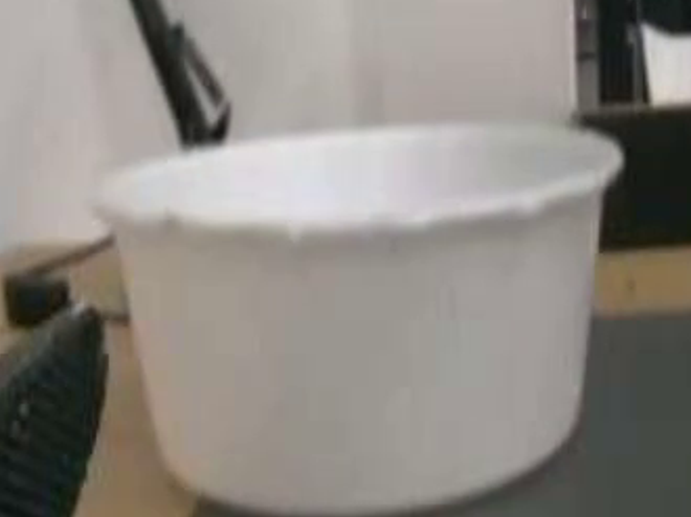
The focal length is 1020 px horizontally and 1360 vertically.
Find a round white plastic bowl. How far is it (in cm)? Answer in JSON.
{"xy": [354, 300], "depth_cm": 36.6}
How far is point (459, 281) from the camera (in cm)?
37.0
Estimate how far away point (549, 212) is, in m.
0.383
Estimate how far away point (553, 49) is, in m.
0.832
